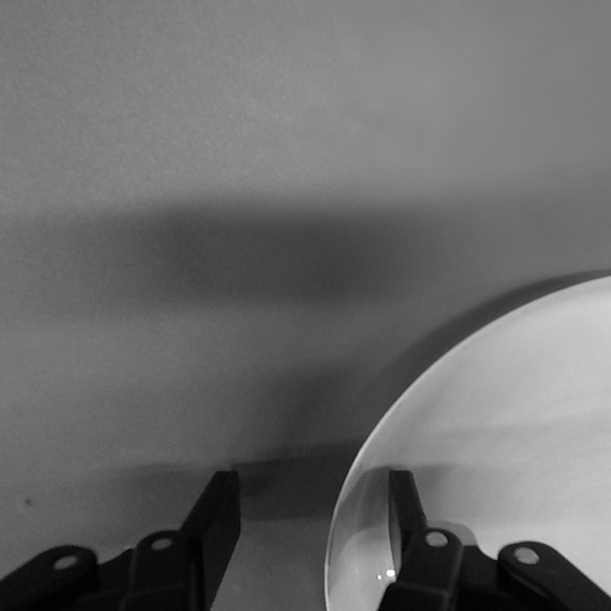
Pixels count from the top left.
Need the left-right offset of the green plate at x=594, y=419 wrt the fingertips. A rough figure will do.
right: 3 inches
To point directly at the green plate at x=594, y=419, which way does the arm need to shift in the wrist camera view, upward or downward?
up
